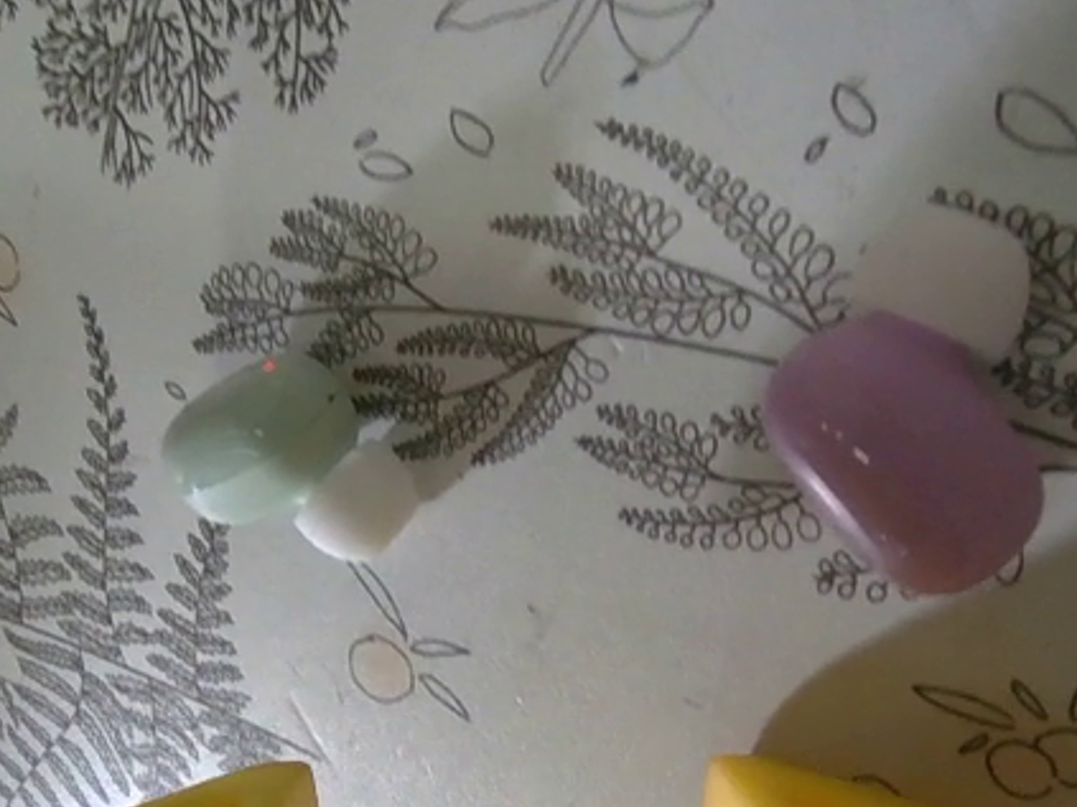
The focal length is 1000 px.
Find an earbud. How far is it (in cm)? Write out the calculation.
Pixel: (897, 444)
Opposite edges: (841, 536), (1028, 285)
Size in the image = √((1028 − 841)² + (536 − 285)²) = 313 px
Physical size ≈ 2.3 cm
Distance = focal length × physical size / size in the image = 1000 × 2.3 / 313 = 7.3 cm
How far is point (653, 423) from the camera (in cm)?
9.1
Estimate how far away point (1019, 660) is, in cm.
7.9
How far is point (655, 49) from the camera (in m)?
0.09
